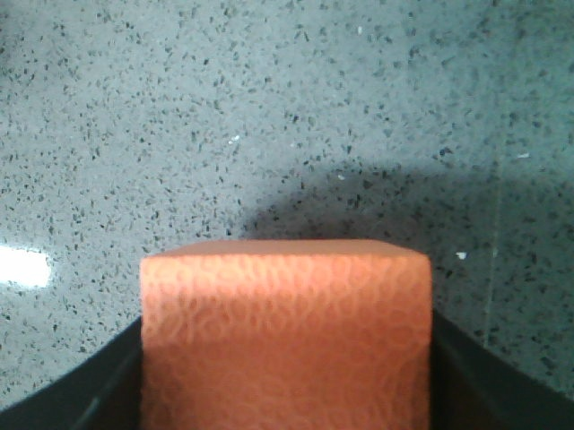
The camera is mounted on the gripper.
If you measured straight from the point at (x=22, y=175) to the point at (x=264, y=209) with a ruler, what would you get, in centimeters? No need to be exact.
Around 11 centimeters.
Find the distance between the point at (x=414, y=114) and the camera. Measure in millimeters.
151 millimeters.
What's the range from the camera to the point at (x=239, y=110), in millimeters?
The camera is 169 millimeters from the point at (x=239, y=110).
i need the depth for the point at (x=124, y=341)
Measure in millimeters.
The camera is 88 millimeters from the point at (x=124, y=341).
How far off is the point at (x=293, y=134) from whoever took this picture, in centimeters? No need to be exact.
The point at (x=293, y=134) sits about 16 centimeters away.
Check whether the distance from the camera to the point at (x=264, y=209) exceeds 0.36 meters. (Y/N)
N.
